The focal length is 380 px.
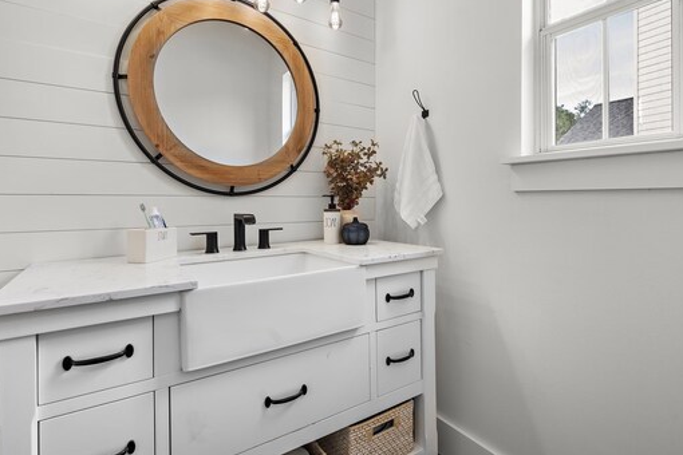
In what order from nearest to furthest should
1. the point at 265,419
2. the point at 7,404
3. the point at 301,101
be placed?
1. the point at 7,404
2. the point at 265,419
3. the point at 301,101

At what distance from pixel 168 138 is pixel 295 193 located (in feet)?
2.04

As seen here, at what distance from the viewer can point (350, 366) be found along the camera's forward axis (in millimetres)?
1335

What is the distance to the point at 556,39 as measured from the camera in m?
1.37

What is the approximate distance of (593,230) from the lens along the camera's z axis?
4.05 ft

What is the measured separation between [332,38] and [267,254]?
1.18m

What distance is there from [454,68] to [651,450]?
1.50m

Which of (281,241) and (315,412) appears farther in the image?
(281,241)

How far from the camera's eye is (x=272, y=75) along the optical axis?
171 centimetres

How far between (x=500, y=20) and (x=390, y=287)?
3.71 feet

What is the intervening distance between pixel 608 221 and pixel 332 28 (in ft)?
4.64

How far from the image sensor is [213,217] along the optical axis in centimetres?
162

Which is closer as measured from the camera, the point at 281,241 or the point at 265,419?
the point at 265,419

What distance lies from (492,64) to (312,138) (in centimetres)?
86

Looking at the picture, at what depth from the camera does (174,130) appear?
1.49m

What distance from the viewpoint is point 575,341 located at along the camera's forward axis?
1319 mm

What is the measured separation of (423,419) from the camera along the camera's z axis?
1564mm

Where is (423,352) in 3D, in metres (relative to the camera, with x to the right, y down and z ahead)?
(0.33, 0.50, 1.56)

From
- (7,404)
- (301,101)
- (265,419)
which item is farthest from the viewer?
(301,101)

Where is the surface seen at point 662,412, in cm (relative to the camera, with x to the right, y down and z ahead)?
(93, 53, 113)

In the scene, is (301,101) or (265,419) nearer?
(265,419)

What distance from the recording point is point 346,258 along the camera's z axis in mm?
1368

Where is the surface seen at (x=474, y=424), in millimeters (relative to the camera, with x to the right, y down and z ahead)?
(569, 839, 1670)
